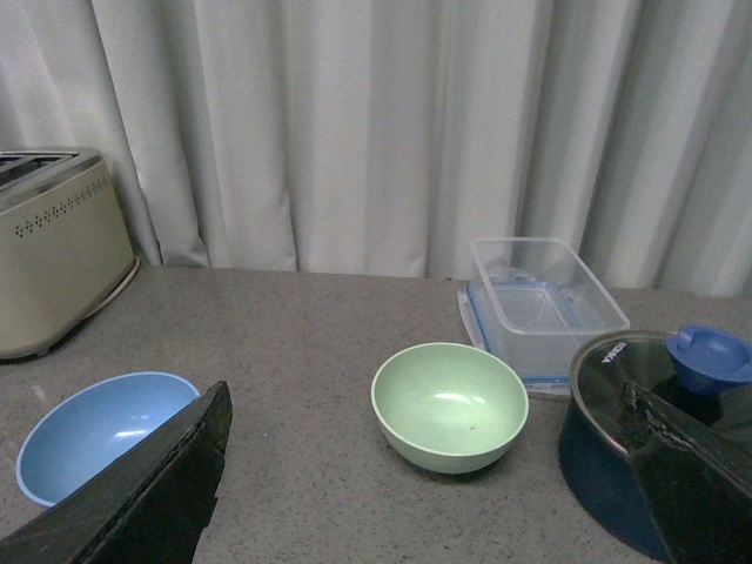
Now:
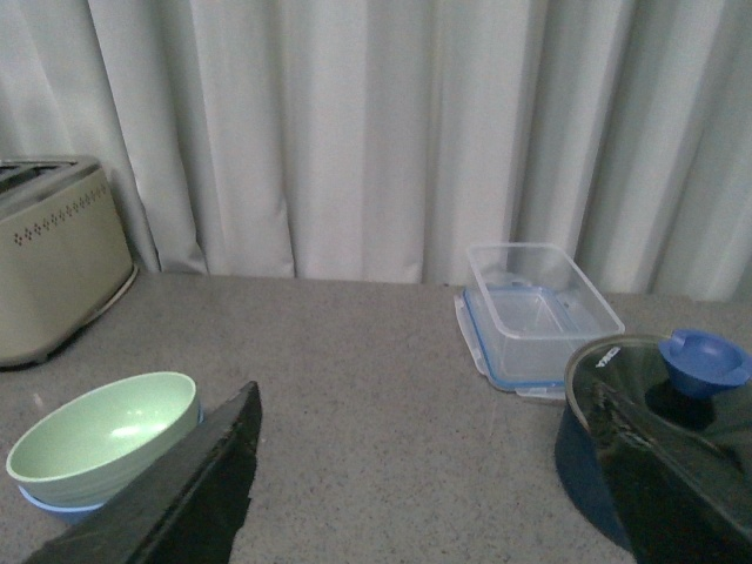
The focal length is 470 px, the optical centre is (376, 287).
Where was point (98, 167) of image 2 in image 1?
[99, 159]
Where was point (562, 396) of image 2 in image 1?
[566, 392]
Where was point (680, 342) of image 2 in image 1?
[688, 338]
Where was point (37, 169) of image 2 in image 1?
[38, 161]
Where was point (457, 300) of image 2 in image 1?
[461, 294]
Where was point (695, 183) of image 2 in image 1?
[702, 178]
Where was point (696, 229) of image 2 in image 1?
[702, 224]
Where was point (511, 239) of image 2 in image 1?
[515, 234]
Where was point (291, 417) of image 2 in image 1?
[294, 411]
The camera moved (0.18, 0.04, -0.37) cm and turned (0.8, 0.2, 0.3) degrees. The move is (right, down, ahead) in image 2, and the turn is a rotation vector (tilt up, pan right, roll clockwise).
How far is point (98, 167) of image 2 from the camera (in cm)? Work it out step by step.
Match in image 1: (99, 159)
Lens distortion: small
Without the rotation = (99, 159) rotated by (-0.8, -0.2, -0.3) degrees = (97, 167)
Shift in x = 97 - 98 = -1 px, too small to triangulate
Depth ≈ 60.1 cm
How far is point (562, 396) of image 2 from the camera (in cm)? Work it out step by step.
Match in image 1: (566, 392)
Lens distortion: small
Without the rotation = (566, 392) rotated by (-0.8, -0.2, -0.3) degrees = (565, 398)
Shift in x = 565 - 562 = 3 px, too small to triangulate
Depth ≈ 46.6 cm
